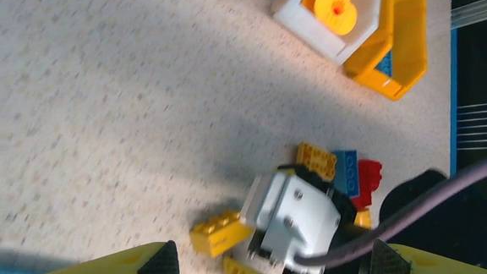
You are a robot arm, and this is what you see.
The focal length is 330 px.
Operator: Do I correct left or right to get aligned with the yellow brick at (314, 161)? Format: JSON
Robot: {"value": "right"}
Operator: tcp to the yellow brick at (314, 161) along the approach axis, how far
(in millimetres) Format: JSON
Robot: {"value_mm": 275}
